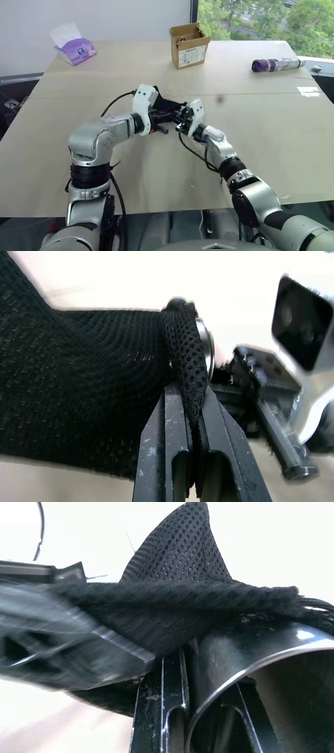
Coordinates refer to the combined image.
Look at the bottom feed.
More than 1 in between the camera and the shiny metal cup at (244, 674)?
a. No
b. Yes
b.
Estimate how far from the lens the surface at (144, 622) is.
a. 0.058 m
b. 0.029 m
a.
